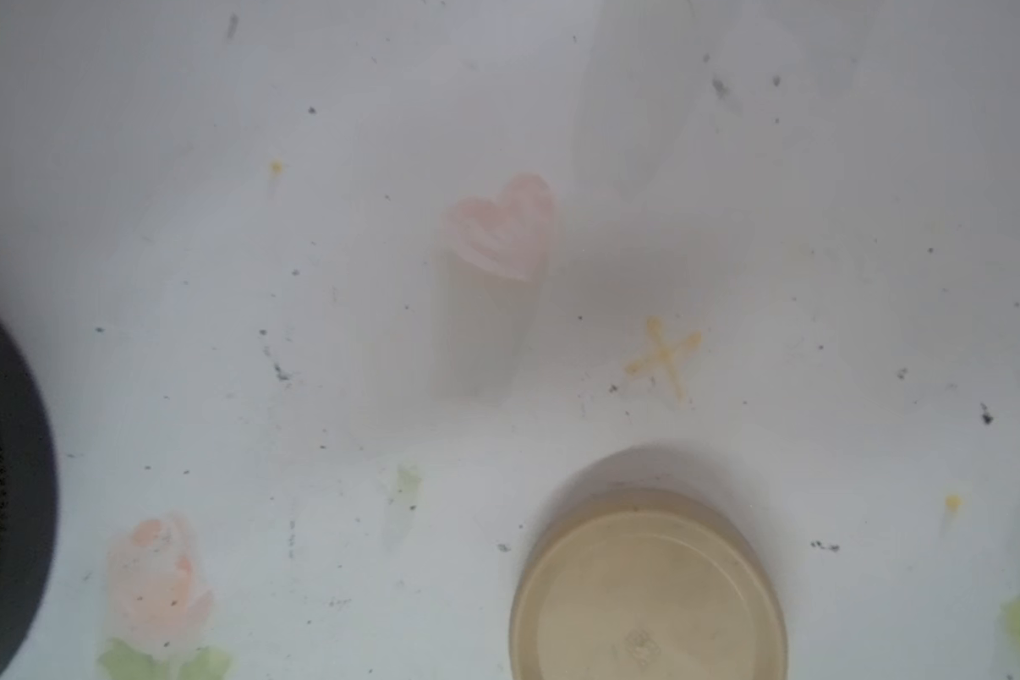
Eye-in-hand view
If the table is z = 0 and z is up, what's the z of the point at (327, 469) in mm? Approximately 0 millimeters
